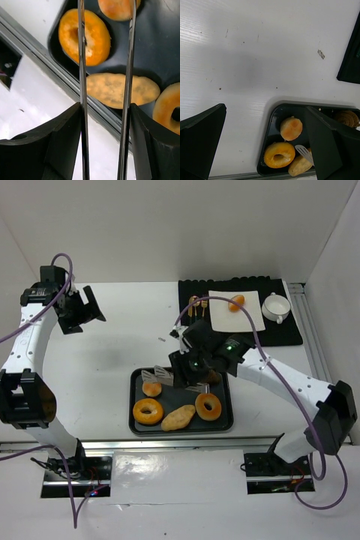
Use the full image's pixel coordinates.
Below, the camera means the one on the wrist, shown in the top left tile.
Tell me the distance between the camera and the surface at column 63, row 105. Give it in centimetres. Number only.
38.9
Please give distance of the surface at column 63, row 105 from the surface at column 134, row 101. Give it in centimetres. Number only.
17.6
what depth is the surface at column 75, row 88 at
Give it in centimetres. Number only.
36.9
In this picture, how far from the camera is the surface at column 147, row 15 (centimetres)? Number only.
24.6
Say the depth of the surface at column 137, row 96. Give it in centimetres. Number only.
26.6
